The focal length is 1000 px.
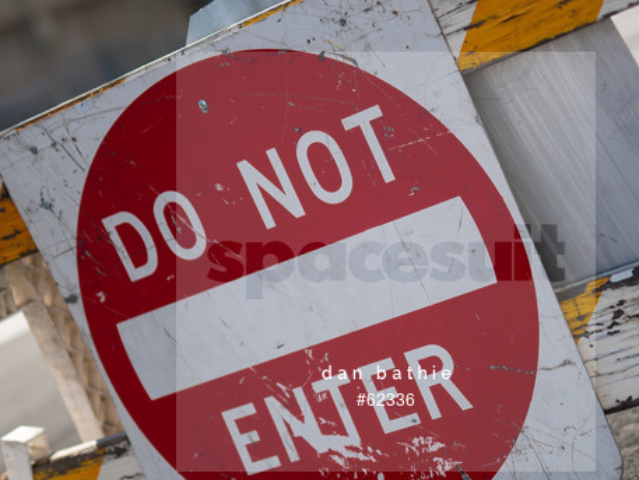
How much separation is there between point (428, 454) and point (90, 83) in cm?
2371

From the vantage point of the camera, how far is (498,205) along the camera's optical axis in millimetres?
2006

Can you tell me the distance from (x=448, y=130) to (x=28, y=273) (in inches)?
49.1

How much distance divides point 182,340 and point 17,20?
30.9m

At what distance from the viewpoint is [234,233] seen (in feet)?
7.21

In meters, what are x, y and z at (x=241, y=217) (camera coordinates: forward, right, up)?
(2.19, -0.17, 0.05)

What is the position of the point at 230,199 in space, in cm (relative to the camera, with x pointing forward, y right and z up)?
(219, -19, 9)

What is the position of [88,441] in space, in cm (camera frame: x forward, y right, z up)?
(266, -60, -53)

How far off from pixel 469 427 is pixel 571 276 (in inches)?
15.4

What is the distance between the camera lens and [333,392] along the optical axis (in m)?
2.19

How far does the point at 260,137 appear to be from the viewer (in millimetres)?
2151

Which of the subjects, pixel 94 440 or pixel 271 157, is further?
pixel 94 440

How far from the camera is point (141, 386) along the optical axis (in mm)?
2360

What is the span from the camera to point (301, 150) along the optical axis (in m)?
2.12

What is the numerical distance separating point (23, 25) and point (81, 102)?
102 feet

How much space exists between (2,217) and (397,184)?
1.02m

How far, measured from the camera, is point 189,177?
2219 mm

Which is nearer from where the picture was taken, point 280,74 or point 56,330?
point 280,74

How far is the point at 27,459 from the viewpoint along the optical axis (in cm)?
257

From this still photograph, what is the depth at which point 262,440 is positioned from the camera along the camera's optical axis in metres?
2.26

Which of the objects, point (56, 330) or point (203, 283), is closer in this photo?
point (203, 283)
